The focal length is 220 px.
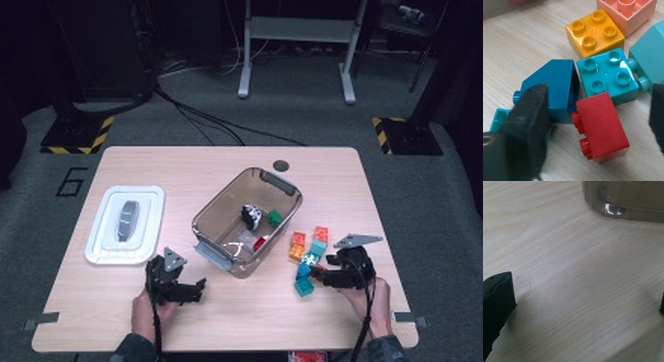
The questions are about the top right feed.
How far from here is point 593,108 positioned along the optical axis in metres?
0.12

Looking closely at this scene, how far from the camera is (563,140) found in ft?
0.48

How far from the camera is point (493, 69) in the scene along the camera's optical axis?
0.18m

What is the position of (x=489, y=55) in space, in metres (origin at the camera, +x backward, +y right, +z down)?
(-0.184, -0.069, -0.029)

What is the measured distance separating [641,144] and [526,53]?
0.11 metres

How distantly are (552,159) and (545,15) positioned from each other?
120mm

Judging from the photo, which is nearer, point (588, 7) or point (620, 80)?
point (620, 80)

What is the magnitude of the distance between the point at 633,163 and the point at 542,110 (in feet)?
0.26

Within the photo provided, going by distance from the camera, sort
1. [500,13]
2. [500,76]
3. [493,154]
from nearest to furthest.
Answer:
[493,154]
[500,76]
[500,13]

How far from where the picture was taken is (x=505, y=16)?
198mm

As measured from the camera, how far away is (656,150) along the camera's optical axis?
0.444 ft

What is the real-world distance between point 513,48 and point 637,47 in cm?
9.9

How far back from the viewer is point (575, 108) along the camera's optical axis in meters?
0.14

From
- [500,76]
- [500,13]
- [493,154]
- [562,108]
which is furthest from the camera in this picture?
[500,13]

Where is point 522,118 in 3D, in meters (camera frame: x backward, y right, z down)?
(-0.072, -0.016, 0.009)

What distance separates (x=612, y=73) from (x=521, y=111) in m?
0.08

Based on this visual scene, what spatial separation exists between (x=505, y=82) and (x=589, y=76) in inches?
2.72

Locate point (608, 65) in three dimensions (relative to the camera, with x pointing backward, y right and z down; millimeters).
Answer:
(-141, 23, -16)

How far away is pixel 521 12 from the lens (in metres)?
0.20

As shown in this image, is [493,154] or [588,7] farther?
[588,7]

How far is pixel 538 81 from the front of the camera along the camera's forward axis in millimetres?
131

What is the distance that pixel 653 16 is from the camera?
17.4 centimetres

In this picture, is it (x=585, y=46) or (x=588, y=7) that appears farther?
(x=588, y=7)
